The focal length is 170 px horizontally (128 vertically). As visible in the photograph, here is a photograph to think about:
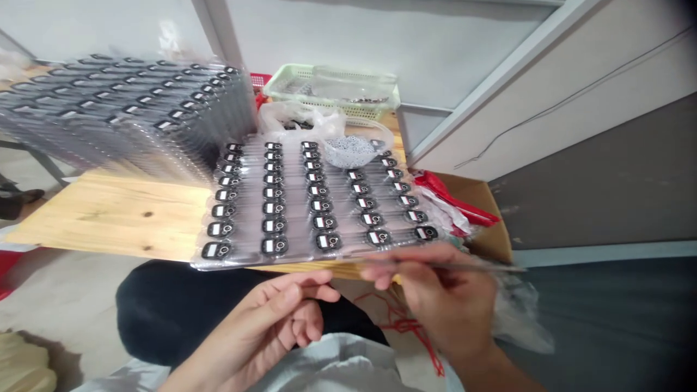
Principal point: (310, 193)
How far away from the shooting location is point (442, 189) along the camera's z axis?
2.474 feet

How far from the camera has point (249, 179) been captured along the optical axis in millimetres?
286

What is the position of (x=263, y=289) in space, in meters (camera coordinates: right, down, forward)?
(-0.046, 0.125, 0.169)

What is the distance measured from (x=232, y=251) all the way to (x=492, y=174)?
118.4cm

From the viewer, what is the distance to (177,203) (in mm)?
350

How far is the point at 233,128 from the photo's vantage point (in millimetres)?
374

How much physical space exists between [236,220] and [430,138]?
0.870 m

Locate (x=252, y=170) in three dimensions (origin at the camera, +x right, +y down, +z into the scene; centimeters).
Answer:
(-10.1, -5.5, 29.7)

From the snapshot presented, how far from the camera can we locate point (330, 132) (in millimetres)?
398

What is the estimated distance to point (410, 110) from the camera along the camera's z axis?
27.00 inches

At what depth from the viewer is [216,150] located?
31.9cm

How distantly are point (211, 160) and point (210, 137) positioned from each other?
0.170 feet

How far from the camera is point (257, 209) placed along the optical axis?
25.5 centimetres

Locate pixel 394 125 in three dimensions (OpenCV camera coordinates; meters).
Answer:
(0.283, -0.313, 0.584)

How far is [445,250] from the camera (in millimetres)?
127
